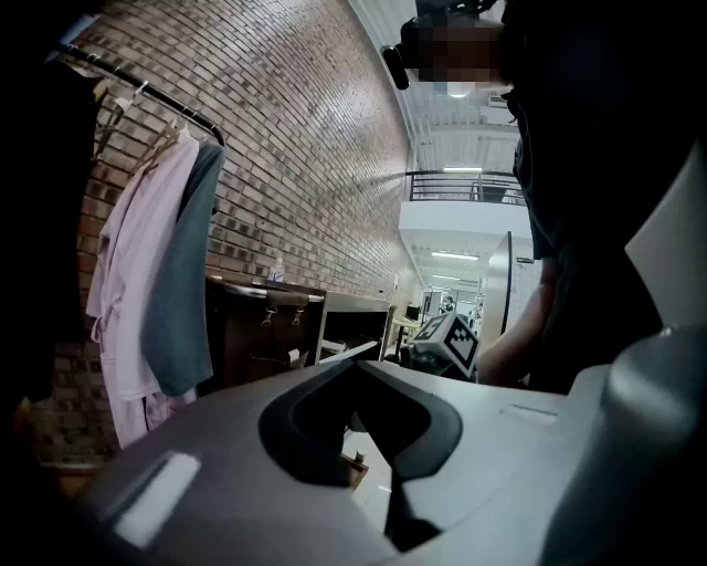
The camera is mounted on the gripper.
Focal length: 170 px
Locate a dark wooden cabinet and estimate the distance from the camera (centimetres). (255, 333), 40.8 centimetres
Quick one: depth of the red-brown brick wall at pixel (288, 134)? ~78.5 centimetres
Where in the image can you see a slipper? not in frame
